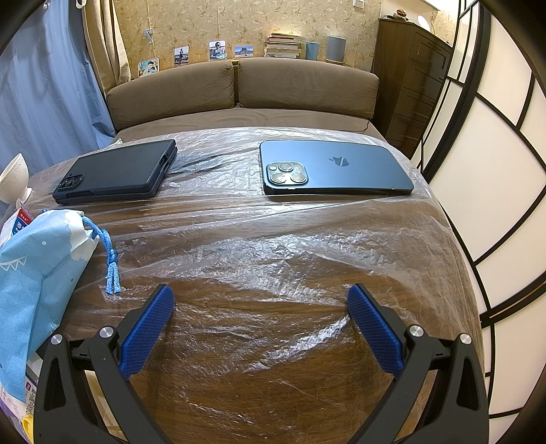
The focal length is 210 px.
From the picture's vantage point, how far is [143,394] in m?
0.061

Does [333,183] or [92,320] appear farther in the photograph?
[333,183]

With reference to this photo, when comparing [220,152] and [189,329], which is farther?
[220,152]

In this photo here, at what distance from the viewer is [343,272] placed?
0.106 m

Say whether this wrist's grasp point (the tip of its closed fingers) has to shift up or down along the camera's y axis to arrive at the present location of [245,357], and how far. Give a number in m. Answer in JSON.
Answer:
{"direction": "down", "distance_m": 0.019}

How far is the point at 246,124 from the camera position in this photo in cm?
106.1

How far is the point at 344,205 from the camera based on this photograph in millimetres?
134

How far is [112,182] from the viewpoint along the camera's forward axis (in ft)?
0.439

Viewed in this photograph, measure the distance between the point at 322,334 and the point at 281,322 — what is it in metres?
0.021

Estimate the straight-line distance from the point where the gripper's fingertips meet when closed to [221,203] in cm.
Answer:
6.1

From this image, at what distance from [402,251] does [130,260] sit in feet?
0.550

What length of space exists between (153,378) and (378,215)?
0.529ft

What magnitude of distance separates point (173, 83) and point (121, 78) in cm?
48.5

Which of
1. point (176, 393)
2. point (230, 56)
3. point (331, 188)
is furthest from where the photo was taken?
point (230, 56)

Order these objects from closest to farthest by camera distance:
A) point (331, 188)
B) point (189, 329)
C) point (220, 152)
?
point (189, 329) → point (331, 188) → point (220, 152)

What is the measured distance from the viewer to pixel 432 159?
0.694 meters

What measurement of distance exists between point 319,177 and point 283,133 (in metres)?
0.078

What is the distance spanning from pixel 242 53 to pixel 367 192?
4.868 feet

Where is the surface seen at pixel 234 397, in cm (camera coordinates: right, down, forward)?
(-1.2, 6.9, 6.8)

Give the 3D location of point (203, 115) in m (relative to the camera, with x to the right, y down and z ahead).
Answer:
(-0.372, -0.719, 1.136)

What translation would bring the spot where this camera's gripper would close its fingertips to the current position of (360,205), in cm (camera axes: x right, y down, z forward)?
(6.5, -5.4, 0.5)

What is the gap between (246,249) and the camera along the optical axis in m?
0.114

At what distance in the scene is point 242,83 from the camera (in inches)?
41.76

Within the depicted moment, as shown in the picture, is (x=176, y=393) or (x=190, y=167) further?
(x=190, y=167)

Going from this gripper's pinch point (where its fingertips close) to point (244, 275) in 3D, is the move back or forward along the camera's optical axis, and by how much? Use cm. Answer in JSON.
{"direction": "back", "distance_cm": 2.4}

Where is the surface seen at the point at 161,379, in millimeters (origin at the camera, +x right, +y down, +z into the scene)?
(-44, 65, 68)

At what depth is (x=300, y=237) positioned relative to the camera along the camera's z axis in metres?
0.119
